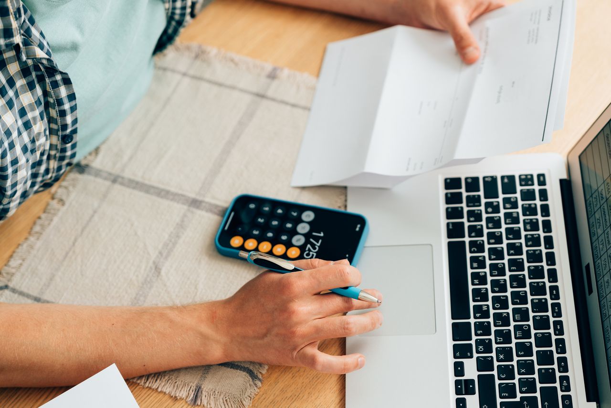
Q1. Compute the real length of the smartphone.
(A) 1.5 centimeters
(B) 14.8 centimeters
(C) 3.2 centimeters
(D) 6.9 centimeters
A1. B

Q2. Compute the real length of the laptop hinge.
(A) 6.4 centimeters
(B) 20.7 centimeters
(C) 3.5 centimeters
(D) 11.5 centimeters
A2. B

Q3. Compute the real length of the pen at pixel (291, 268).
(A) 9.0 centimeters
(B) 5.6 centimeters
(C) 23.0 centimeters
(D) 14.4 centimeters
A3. D

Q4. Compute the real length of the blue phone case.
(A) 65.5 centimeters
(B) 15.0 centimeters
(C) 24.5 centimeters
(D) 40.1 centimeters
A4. B

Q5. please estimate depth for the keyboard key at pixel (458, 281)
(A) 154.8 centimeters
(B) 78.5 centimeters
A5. B

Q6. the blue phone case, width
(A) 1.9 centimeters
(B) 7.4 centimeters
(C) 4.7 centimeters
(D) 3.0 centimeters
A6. B

